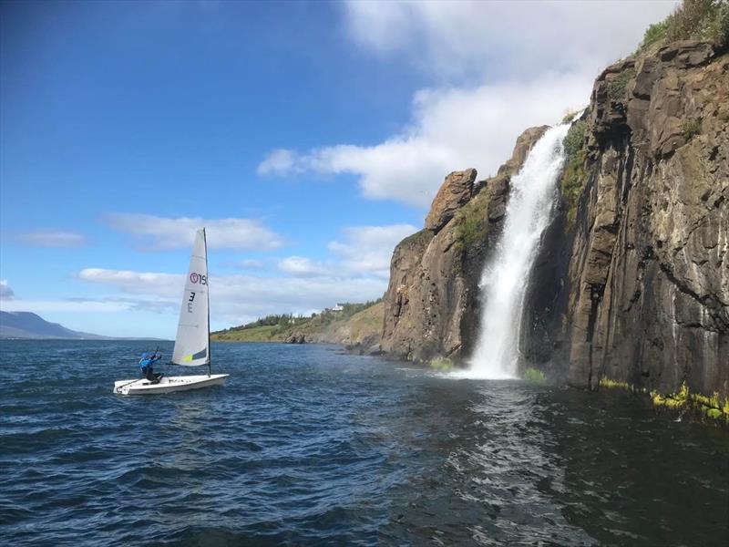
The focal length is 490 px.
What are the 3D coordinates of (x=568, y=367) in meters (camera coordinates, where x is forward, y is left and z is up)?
(35.91, -14.86, -6.88)

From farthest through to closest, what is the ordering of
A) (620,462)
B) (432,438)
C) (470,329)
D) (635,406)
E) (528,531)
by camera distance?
1. (470,329)
2. (635,406)
3. (432,438)
4. (620,462)
5. (528,531)

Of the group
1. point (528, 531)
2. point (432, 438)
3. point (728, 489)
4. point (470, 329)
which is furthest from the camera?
point (470, 329)

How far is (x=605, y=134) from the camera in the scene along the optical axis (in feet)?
119

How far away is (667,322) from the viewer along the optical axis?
25453 millimetres

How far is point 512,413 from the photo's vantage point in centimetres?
2633

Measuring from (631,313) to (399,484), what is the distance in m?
21.0

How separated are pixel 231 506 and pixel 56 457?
9464 mm

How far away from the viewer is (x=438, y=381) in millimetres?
42375

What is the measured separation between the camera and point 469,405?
29281 mm

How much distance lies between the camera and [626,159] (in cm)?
3309

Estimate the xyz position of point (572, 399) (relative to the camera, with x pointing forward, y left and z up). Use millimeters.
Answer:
(30266, -12809, -7764)

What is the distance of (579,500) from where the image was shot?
13930 mm

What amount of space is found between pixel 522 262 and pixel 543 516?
3639cm

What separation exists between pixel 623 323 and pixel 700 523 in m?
20.2

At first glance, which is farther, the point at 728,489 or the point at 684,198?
the point at 684,198

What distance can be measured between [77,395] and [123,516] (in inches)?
995

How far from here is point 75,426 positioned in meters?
24.4

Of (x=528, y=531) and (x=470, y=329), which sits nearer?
(x=528, y=531)

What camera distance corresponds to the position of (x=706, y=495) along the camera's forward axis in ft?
45.8

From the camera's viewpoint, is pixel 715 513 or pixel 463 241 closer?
pixel 715 513

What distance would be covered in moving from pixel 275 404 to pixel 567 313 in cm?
2257

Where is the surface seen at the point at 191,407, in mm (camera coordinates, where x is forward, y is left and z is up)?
(29750, 10442, -8128)
